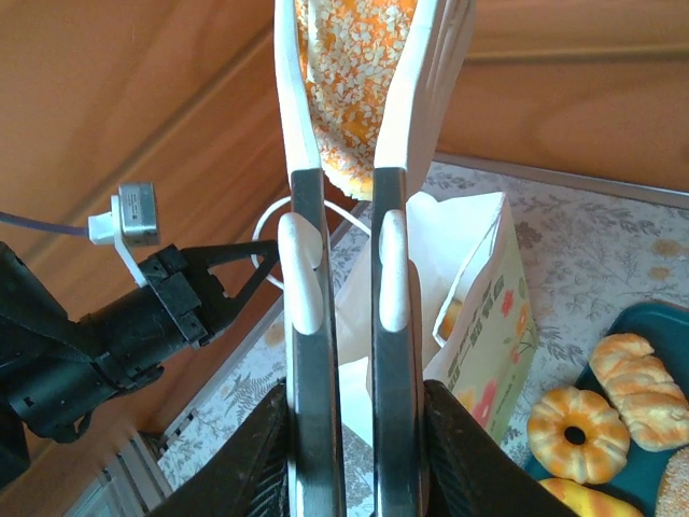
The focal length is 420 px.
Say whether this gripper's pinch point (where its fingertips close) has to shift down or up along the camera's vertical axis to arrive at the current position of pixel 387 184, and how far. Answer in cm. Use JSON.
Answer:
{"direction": "up", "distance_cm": 5.1}

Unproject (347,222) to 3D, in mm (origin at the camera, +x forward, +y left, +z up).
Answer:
(786, -2, 75)

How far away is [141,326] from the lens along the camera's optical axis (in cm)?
28.3

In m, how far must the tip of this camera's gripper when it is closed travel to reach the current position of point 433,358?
0.207

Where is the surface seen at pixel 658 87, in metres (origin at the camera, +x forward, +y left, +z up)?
(0.486, -0.366, 0.205)

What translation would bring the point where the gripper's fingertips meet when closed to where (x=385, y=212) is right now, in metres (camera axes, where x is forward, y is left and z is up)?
(0.001, -0.007, 0.044)

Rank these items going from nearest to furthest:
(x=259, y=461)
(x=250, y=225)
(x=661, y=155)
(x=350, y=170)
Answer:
(x=259, y=461) < (x=350, y=170) < (x=661, y=155) < (x=250, y=225)

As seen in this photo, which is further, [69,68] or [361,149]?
[69,68]

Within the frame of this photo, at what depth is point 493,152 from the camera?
29.04 inches

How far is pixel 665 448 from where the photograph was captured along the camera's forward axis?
0.376 metres

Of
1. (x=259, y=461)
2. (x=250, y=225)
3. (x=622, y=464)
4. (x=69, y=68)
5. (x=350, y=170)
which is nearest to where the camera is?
(x=259, y=461)

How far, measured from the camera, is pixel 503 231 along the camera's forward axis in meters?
0.334

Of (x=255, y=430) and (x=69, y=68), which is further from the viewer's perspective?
(x=69, y=68)

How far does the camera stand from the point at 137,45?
524mm

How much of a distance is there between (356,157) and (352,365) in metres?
0.195

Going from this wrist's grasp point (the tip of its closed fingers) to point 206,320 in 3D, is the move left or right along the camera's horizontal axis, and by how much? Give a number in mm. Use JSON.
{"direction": "left", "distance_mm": 100}

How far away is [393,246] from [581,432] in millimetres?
420

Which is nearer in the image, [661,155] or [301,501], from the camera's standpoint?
[301,501]

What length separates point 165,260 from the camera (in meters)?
0.282

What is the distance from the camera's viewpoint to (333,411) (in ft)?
0.267

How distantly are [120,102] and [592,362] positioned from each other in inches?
25.12

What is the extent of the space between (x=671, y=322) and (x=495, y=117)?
389mm

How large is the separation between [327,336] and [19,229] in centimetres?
57.7

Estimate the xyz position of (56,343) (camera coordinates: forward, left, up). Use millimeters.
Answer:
(261, 182, -51)

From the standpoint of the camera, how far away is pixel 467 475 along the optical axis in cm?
5.6

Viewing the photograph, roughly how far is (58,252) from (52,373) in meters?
0.343

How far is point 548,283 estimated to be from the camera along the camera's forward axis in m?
0.550
